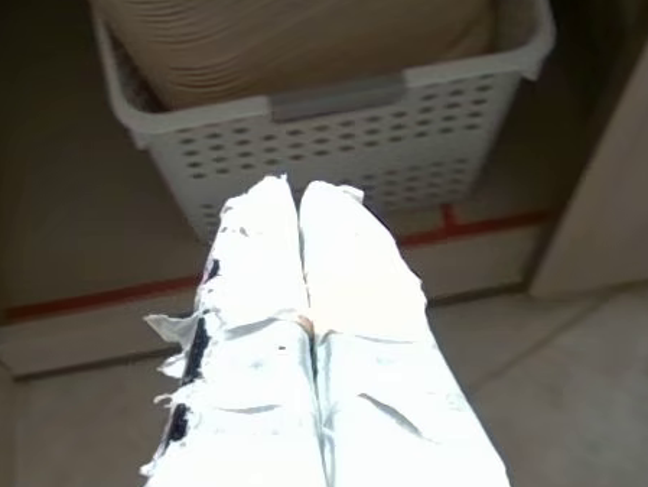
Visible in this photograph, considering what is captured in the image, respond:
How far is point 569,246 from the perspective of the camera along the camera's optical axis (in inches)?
25.31

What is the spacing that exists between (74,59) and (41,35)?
0.043m

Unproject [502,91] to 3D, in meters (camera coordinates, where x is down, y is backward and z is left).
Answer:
(-0.090, -0.577, -0.104)

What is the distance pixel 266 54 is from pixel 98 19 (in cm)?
10.6

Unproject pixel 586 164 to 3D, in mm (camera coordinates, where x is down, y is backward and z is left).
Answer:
(-44, -541, -143)

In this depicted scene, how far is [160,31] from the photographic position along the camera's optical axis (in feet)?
1.632

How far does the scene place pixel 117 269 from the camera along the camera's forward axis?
70.3 cm

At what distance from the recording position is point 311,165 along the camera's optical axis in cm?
61.5

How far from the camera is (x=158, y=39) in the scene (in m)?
0.503

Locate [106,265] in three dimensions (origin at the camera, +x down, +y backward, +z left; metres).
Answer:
(0.017, -0.705, 0.169)

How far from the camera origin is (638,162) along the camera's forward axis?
0.544 metres

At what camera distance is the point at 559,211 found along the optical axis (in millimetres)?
600

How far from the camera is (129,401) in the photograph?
73.9 centimetres

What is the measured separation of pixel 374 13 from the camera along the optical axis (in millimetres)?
540

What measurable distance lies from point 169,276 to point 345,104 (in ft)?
0.748
